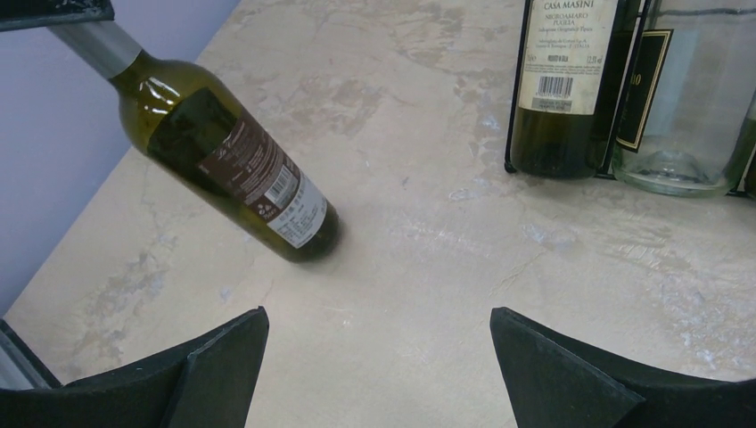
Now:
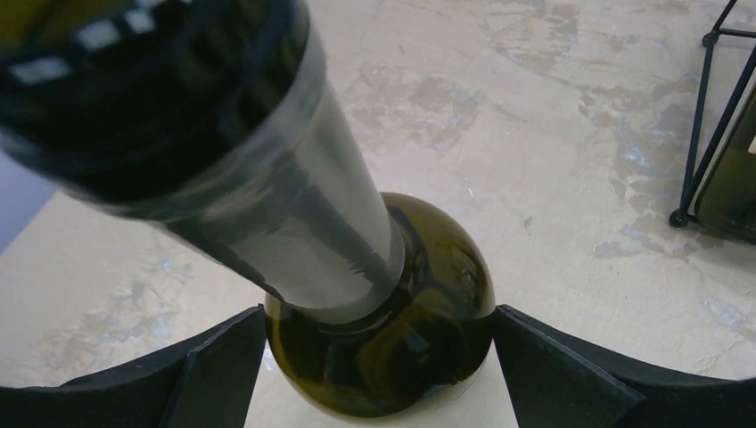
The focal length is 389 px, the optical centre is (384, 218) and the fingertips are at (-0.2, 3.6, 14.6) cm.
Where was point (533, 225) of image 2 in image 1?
[408, 182]
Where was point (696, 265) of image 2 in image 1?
[522, 200]
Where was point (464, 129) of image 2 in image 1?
[369, 117]
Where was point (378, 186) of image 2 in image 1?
[300, 167]
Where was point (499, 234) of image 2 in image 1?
[384, 191]
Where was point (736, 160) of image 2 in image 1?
[517, 115]
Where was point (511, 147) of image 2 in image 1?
[400, 126]
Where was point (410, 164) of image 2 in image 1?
[327, 148]
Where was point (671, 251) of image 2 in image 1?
[506, 192]
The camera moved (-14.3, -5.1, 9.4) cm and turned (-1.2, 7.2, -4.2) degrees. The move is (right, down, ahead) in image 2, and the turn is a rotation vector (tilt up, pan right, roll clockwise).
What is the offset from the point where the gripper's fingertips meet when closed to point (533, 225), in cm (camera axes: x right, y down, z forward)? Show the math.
In image 1: (408, 182)
Lens distortion: small
Corrected for the turn = (408, 182) rotated by (1.2, -7.2, 4.2) degrees = (362, 174)
Disparity in x = 362 − 533 = -171 px
Pixels from centre = 362 − 384 = -22 px
Depth = (focal length × move right − pixels from centre × move ahead) / disparity = (389 × (-14.3) − (-22) × 9.4) / (-171) = (-5562.7 − (-206.8)) / (-171) = -5355.9 / (-171) = 31.3 cm
Right of the camera = (x − centre x) × depth / focal length = (533 − 384) × 31.3 / 389 = 12.0 cm
Down from the camera = (y − centre y) × depth / focal length = (225 − 218) × 31.3 / 389 = 0.6 cm
From the fingertips = (right, down, depth) − fingertips = (12.0, 0.6, 31.3) − (-0.2, 3.6, 14.6) = (12.2, -3.0, 16.7) cm
Between the fingers? no
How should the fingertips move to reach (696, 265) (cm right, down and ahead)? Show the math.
In image 1: (522, 200)
Lens distortion: small
Corrected for the turn = (522, 200) rotated by (1.2, -7.2, 4.2) degrees = (470, 201)
Disparity in x = 470 − 696 = -226 px
Pixels from centre = 470 − 384 = 86 px
Depth = (focal length × move right − pixels from centre × move ahead) / disparity = (389 × (-14.3) − 86 × 9.4) / (-226) = (-5562.7 − 808.4) / (-226) = -6371.1 / (-226) = 28.2 cm
Right of the camera ≈ 23.0 cm
Down from the camera ≈ 3.4 cm
From the fingertips = (right, down, depth) − fingertips = (23.0, 3.4, 28.2) − (-0.2, 3.6, 14.6) = (23.2, -0.2, 13.6) cm
Between the fingers? no
